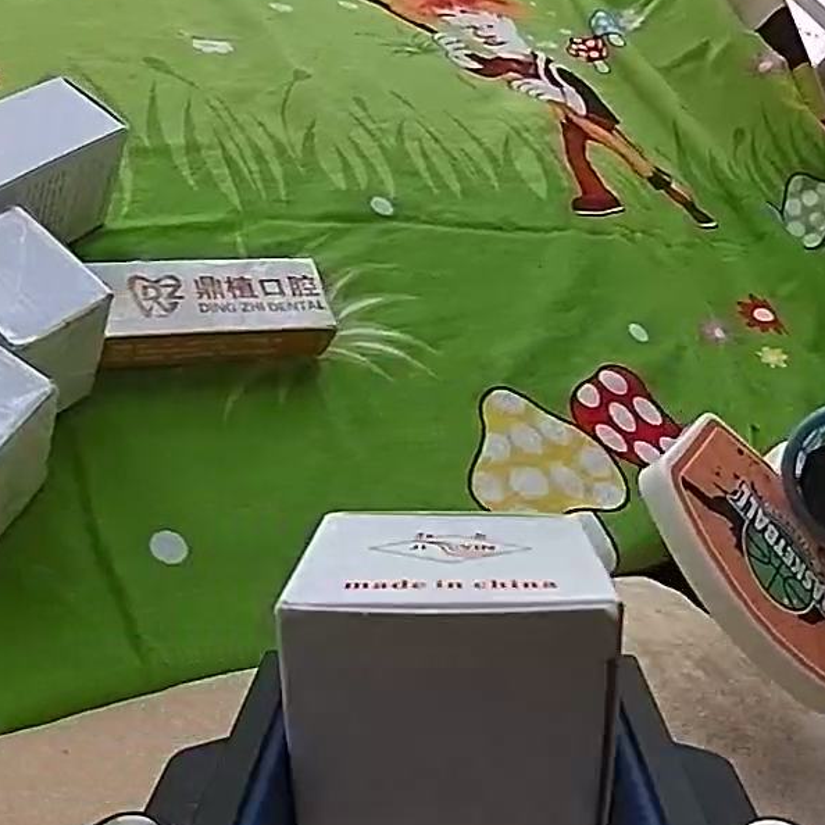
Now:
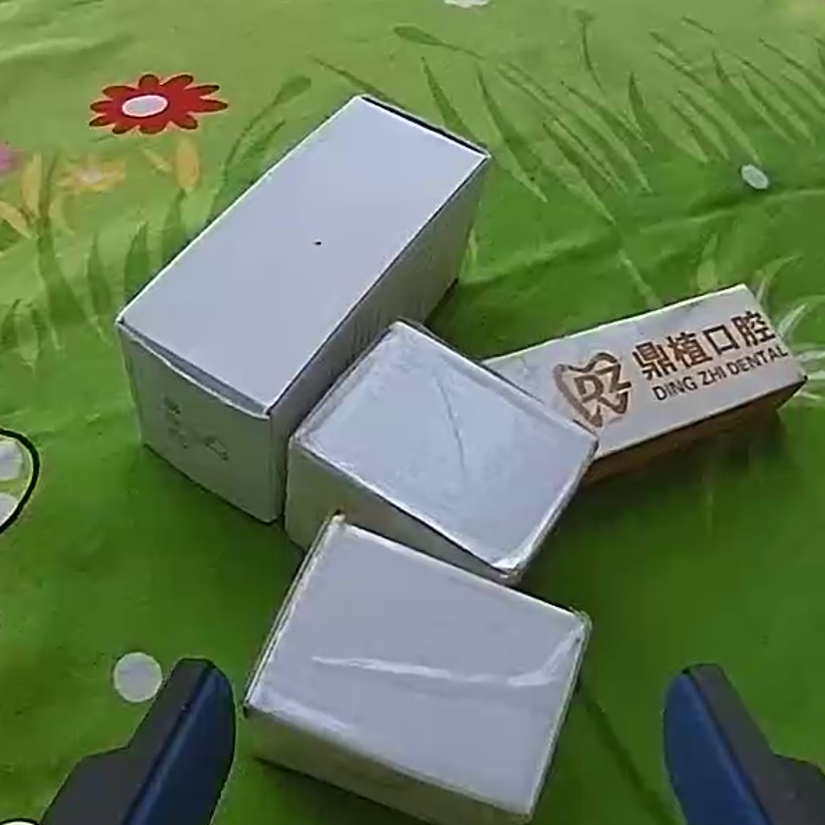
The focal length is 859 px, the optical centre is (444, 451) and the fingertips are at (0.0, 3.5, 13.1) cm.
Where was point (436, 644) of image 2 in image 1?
out of view
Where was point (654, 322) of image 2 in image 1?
[223, 267]
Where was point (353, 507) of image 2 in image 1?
out of view
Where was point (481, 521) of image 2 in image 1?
[12, 317]
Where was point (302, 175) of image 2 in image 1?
out of view
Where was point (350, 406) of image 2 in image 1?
out of view
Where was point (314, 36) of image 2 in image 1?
[83, 51]
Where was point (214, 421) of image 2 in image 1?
out of view
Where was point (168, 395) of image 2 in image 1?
out of view
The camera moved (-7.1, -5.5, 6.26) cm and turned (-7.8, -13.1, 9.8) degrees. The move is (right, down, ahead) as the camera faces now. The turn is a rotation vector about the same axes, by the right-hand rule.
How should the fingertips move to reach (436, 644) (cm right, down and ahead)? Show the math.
In image 1: out of view, so can't triangulate
Depth by eye ≈ 12.4 cm
Right of the camera = (x - centre x) × depth / focal length = (436 - 444) × 12.4 / 859 = -0.1 cm
Down from the camera = (y - centre y) × depth / focal length = (644 - 451) × 12.4 / 859 = 2.8 cm
From the fingertips = (right, down, depth) - fingertips = (-0.1, 2.8, 12.4) - (0.0, 3.5, 13.1) = (-0.1, -0.7, -0.7) cm
Between the fingers? yes
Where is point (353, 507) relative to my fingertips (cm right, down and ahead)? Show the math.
In image 1: out of view, so can't triangulate
Depth by eye ≈ 14.1 cm
Right of the camera = (x - centre x) × depth / focal length = (353 - 444) × 14.1 / 859 = -1.5 cm
Down from the camera = (y - centre y) × depth / focal length = (507 - 451) × 14.1 / 859 = 0.9 cm
From the fingertips = (right, down, depth) - fingertips = (-1.5, 0.9, 14.1) - (0.0, 3.5, 13.1) = (-1.5, -2.6, 1.0) cm
Between the fingers? no
